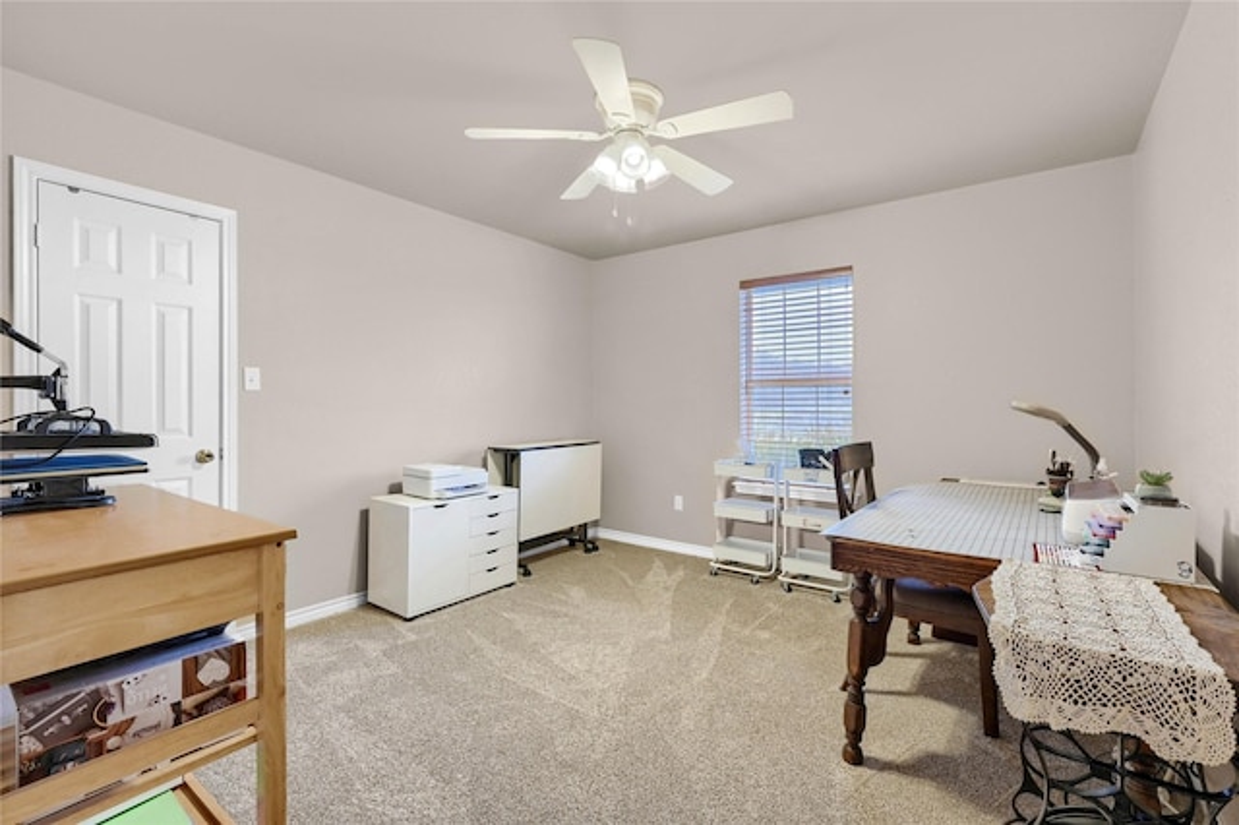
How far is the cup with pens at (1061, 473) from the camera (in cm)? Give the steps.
Edge pixels: (1063, 458), (1052, 496)
True size ≈ 15.8 cm
Apparent size = √((1063 - 1052)² + (496 - 458)²) = 40 px
Focal length ≈ 550 px
Depth = focal length × true size / apparent size = 550 × 15.8 / 40 = 217.2 cm
